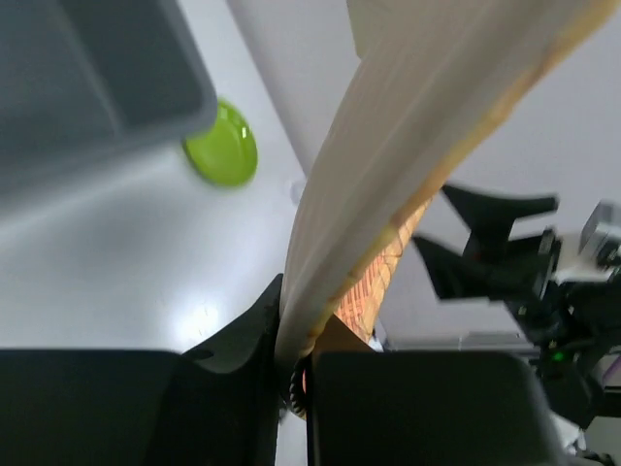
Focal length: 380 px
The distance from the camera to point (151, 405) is 3.1 cm.
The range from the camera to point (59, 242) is 39.2 cm.
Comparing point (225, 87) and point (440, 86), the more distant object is point (225, 87).
